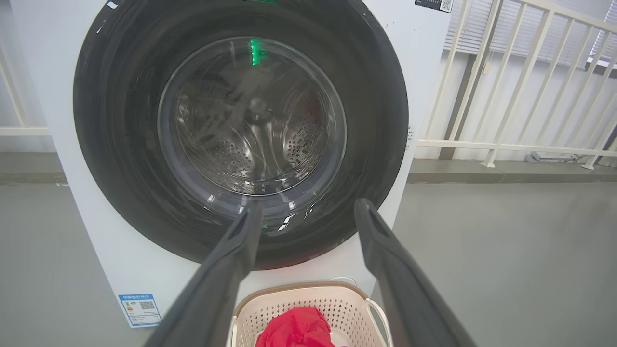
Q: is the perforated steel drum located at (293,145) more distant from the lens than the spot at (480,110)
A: nope
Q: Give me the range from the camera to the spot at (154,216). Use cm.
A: 38.8 centimetres
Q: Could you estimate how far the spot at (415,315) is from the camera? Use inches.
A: 2.2 inches
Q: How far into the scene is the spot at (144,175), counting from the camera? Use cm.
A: 36.8 centimetres
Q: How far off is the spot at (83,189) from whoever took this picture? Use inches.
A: 14.8 inches
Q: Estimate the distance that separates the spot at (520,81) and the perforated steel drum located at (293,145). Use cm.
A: 182.7 centimetres
